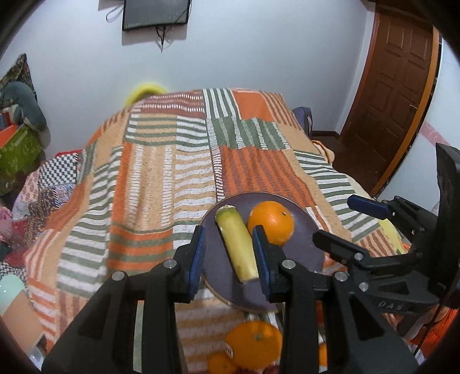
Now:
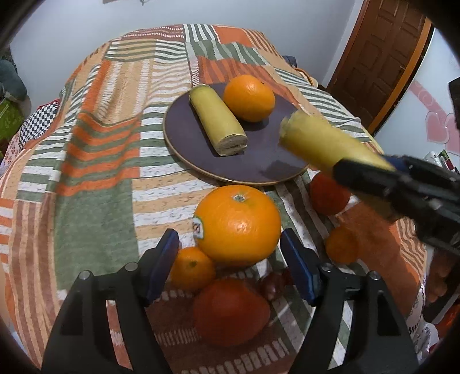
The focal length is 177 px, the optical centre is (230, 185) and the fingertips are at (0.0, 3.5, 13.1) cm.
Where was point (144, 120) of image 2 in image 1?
[175, 241]
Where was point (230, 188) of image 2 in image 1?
[251, 325]
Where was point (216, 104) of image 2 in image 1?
[242, 240]
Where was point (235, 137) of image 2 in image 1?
[256, 276]
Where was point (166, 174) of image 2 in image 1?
[200, 299]
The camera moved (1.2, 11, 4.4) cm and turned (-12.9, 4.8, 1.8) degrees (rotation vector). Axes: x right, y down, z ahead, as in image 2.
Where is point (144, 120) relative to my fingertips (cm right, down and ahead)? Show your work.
In image 1: (175, 241)
Lens distortion: too large to triangulate
Depth ≈ 19.1 cm
Right of the camera ≈ -10.7 cm
Down from the camera ≈ -8.2 cm
From the fingertips = (right, down, depth) - fingertips = (-10.7, -8.2, 19.1) - (0.0, 3.5, 13.1) = (-10.7, -11.7, 6.0) cm
Between the fingers? no
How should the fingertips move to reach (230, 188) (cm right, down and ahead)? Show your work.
In image 1: (251, 325)
Lens distortion: too large to triangulate
Depth ≈ 12.4 cm
Right of the camera = (x - centre x) * depth / focal length = (230 - 230) * 12.4 / 177 = 0.0 cm
Down from the camera = (y - centre y) * depth / focal length = (188 - 185) * 12.4 / 177 = 0.2 cm
From the fingertips = (right, down, depth) - fingertips = (0.0, 0.2, 12.4) - (0.0, 3.5, 13.1) = (0.0, -3.3, -0.7) cm
Between the fingers? no
